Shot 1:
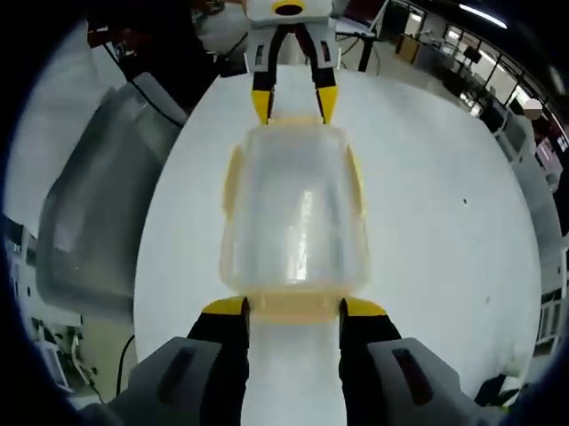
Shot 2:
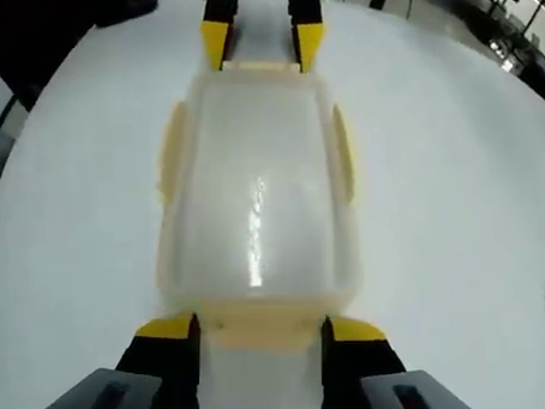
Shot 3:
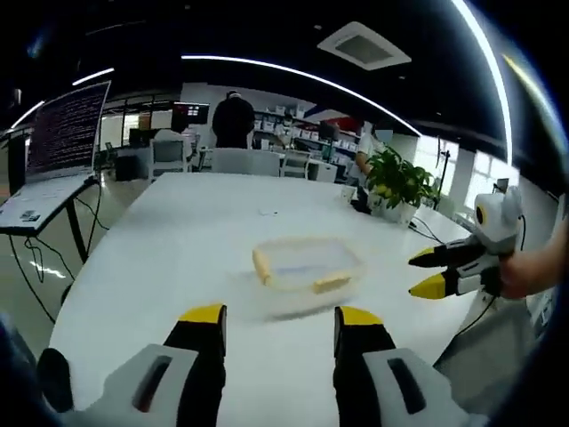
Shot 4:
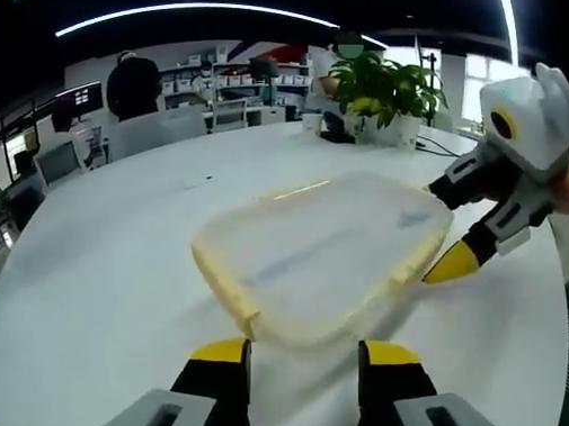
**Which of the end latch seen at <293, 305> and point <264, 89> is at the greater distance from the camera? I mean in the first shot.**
point <264, 89>

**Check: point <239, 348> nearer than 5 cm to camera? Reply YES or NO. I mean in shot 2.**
NO

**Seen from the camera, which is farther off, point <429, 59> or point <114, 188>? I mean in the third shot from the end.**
point <429, 59>

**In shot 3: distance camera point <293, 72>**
around 336.2 cm

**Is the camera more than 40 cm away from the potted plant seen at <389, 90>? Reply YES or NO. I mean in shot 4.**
YES

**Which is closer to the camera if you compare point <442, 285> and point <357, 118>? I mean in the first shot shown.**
point <442, 285>

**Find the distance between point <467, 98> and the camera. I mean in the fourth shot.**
around 373.2 cm

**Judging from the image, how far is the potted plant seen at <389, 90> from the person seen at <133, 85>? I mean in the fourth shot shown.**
around 216.1 cm

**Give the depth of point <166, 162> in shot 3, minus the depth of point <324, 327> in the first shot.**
167.4 cm

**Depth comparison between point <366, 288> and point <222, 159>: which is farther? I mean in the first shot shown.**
point <222, 159>

